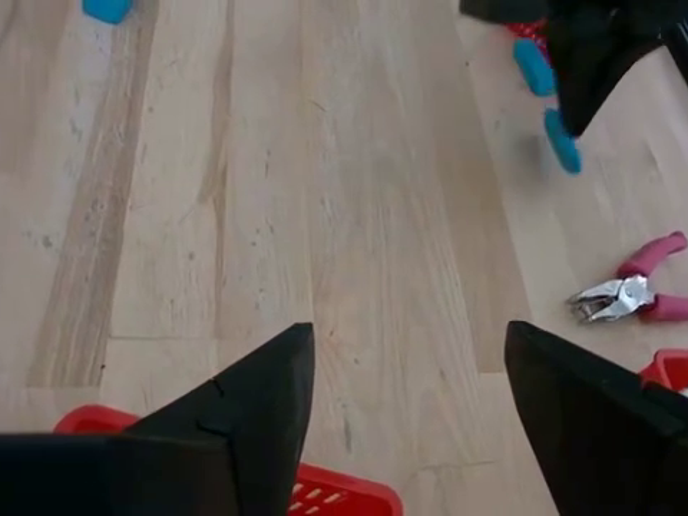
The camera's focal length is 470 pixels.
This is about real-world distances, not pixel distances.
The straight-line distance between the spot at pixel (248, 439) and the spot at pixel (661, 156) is 19 inches.
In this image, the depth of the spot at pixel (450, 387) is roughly 10 inches.
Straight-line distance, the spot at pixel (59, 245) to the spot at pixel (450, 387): 8 inches.
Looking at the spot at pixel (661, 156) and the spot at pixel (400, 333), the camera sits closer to the spot at pixel (400, 333).
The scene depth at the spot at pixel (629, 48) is 11 inches.
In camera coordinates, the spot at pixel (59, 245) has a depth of 9 inches.
